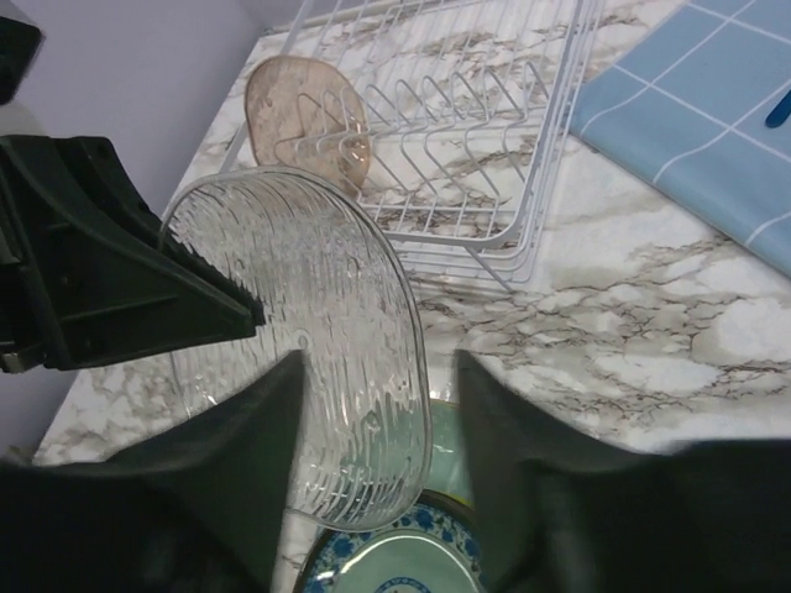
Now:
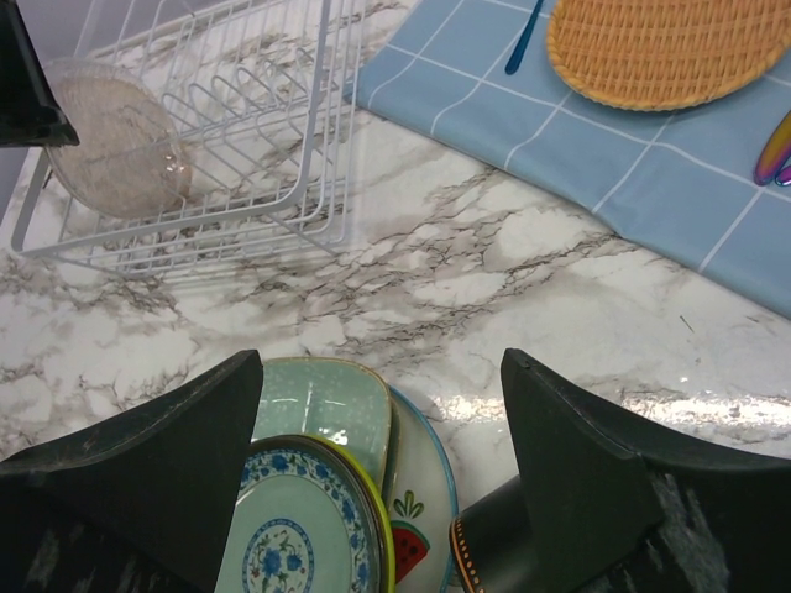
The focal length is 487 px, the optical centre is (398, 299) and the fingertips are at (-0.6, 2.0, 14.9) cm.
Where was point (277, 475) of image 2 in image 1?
[418, 530]
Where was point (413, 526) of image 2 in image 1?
out of view
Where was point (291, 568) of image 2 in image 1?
out of view
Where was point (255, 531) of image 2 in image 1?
[378, 587]
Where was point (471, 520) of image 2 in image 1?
out of view
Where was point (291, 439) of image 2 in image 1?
[444, 500]
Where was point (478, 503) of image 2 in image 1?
out of view
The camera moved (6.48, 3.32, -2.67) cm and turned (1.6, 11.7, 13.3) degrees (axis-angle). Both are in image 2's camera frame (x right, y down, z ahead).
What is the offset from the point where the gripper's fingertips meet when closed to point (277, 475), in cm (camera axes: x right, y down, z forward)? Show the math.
Match in image 1: (418, 530)
Lens distortion: small
Without the rotation = (418, 530) rotated by (-1.6, -11.7, -13.3) degrees = (374, 548)
Shift in x = 374 − 277 = 97 px
Pixels from centre = 374 − 398 = -24 px
Depth = (focal length × move right − pixels from centre × move ahead) ÷ shift = (487 × 6.48 − (-24) × (-2.67)) ÷ 97 = (3155.76 − 64.08) ÷ 97 = 3091.68 ÷ 97 = 31.9 cm
Right of the camera = (x − centre x) × depth ÷ focal length = (277 − 398) × 31.9 ÷ 487 = -7.9 cm
Down from the camera = (y − centre y) × depth ÷ focal length = (475 − 299) × 31.9 ÷ 487 = 11.5 cm
Offset = (right, down, depth) − fingertips = (-7.9, 11.5, 31.9) − (-0.6, 2.0, 14.9) = (-7.3, 9.5, 17.0) cm
Between the fingers? no
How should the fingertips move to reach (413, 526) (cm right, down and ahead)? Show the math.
Match in image 1: out of view, so can't triangulate
Depth by eye ≈ 32.0 cm
Right of the camera ≈ 1.0 cm
Down from the camera ≈ 15.1 cm
Offset = (right, down, depth) − fingertips = (1.0, 15.1, 32.0) − (-0.6, 2.0, 14.9) = (1.6, 13.1, 17.1) cm
Between the fingers? no
